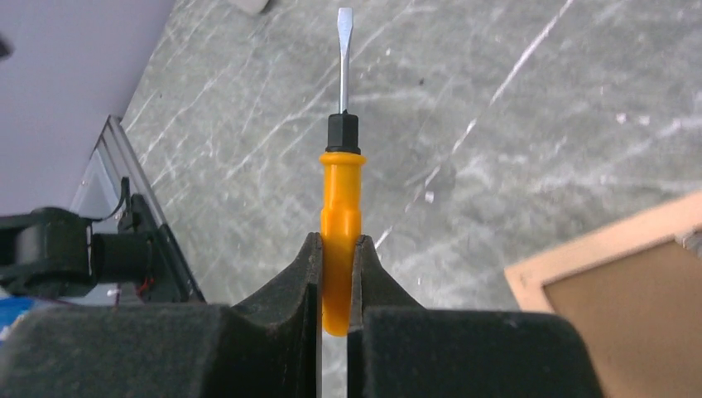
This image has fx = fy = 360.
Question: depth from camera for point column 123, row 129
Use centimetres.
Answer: About 58.7 centimetres from the camera.

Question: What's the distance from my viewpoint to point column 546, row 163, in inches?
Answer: Estimated at 8.6 inches.

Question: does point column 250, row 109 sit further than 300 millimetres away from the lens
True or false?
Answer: true

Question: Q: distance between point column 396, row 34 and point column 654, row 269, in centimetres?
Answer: Straight line: 23.6 centimetres.

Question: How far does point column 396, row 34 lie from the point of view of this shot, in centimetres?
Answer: Estimated at 29.4 centimetres.

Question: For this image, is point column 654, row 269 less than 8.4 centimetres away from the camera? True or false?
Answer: false

